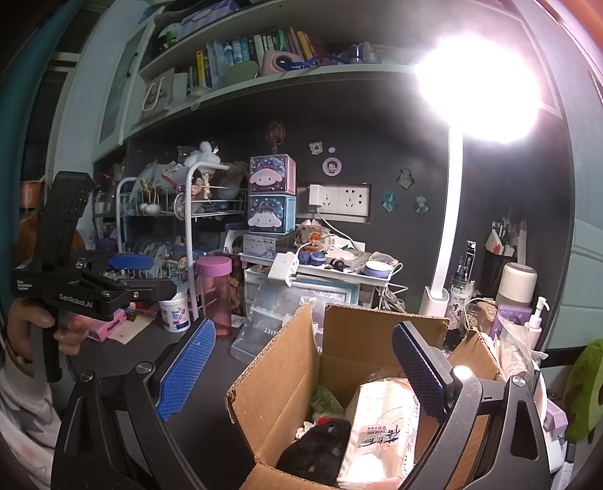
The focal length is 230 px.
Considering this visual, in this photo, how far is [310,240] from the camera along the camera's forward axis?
1.649 feet

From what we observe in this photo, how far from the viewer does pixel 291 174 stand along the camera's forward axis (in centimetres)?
52.5

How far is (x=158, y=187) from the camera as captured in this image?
1.497 ft

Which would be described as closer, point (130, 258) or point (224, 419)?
point (130, 258)

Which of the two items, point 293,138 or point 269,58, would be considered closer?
point 269,58

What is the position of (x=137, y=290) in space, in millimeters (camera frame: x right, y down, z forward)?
(-125, 25, 143)

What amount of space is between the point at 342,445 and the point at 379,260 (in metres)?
0.390

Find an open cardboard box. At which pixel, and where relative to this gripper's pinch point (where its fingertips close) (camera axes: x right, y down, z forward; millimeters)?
[286, 362], offset (-13, 51, 50)

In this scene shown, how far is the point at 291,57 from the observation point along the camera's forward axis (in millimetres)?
353

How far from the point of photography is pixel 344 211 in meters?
0.601

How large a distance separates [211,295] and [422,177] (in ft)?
1.780

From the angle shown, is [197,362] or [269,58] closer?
[197,362]

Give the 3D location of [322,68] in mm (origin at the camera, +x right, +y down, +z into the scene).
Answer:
(37, -333, 307)

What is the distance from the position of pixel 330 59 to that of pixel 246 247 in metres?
0.468

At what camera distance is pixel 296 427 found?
20.0 cm

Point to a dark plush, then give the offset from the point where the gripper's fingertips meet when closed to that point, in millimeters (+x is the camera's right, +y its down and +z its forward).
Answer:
(320, 449), offset (15, 120, 11)

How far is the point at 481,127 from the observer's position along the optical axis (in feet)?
0.814

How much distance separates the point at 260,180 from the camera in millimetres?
476

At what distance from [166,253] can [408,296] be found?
64.7 cm
